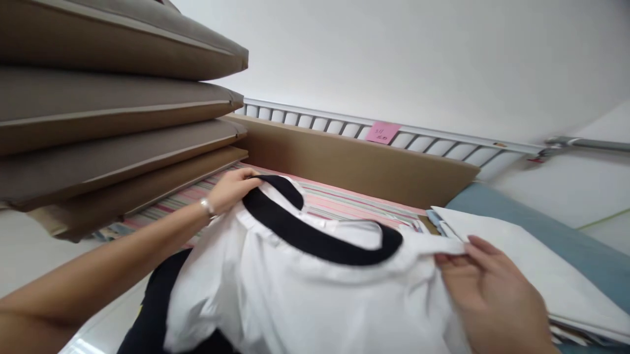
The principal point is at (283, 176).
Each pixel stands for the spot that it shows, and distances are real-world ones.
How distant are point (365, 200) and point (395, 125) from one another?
1.847ft

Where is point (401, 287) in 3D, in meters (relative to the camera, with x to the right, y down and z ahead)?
(0.155, 0.193, 0.202)

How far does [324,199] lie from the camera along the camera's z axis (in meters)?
0.740

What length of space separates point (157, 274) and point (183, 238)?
1.073 ft

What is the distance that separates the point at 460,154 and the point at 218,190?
1.265 meters

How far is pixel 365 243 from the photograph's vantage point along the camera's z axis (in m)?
0.214

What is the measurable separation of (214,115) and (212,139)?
13.1 centimetres

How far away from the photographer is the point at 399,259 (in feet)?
0.638

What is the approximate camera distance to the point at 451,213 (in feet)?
1.634

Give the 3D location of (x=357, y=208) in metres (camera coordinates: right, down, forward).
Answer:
(0.345, 0.206, 0.719)

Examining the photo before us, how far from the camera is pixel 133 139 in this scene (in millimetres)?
498

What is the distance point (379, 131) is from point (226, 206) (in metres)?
0.990

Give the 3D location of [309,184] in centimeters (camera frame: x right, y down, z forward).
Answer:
(15.7, 6.7, 91.5)

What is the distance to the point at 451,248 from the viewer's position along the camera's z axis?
204 millimetres

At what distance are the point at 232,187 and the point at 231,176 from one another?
0.097 feet

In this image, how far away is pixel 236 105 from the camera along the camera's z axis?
692mm

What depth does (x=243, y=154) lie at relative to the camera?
92.1cm

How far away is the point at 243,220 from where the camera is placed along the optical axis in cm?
23.8
